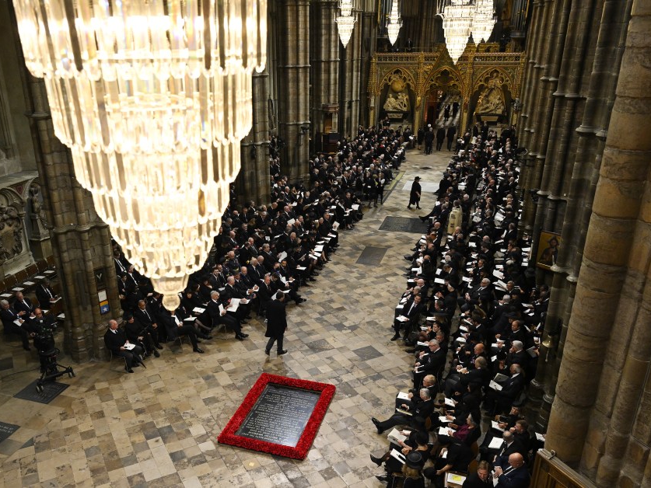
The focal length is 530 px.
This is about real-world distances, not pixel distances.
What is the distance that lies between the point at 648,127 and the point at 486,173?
1942 cm

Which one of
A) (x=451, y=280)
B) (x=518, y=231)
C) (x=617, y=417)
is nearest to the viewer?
(x=617, y=417)

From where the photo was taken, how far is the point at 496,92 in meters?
31.8

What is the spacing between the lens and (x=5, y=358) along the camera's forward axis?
10923 mm

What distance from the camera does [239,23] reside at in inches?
142

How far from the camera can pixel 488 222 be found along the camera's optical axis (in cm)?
1531

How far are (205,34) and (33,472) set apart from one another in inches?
295

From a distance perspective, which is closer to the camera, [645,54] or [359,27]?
[645,54]

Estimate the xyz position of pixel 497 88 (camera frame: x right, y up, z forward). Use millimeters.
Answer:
(10135, 9192, 31097)

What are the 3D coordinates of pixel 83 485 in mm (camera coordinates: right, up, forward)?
(-3512, -3508, 7754)

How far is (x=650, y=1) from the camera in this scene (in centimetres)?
346

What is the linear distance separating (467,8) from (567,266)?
12.8 meters

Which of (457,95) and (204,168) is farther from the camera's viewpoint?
(457,95)

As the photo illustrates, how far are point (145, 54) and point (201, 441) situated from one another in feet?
22.7

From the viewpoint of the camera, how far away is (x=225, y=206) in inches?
165

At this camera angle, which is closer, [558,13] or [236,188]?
[558,13]

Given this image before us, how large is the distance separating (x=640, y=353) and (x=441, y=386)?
6.32 m

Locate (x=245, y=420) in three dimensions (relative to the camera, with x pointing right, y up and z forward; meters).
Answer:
(-1.36, -3.00, 9.01)

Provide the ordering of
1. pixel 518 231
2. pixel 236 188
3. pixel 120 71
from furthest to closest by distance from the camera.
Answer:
1. pixel 236 188
2. pixel 518 231
3. pixel 120 71

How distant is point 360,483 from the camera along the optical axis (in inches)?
309

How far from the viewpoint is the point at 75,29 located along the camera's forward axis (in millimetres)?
3247

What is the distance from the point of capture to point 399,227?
18.8m

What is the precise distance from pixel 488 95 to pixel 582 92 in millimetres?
22789
